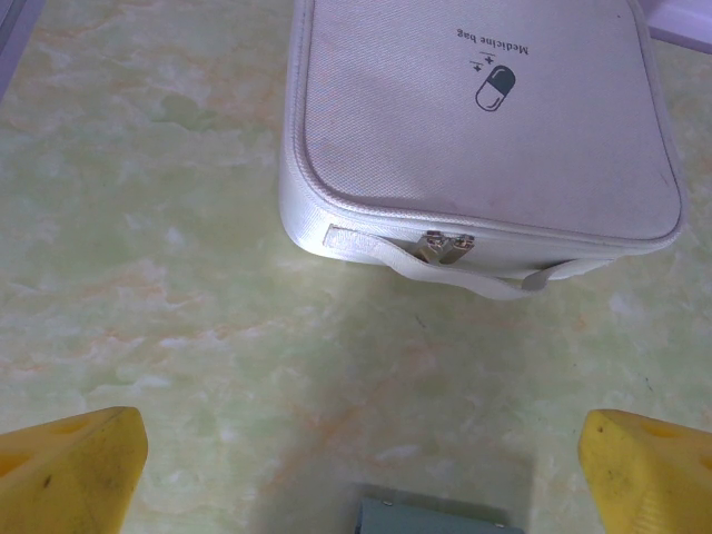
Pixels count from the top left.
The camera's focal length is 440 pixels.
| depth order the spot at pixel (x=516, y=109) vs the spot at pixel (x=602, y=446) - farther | the spot at pixel (x=516, y=109) |
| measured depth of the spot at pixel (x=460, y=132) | 257mm |
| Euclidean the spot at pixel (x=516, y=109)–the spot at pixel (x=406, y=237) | 113mm |
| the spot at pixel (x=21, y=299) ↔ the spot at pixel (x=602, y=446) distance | 306mm |
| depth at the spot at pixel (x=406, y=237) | 246mm |
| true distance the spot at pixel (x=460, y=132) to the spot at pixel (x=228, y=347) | 194mm |
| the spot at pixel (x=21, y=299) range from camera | 261mm |
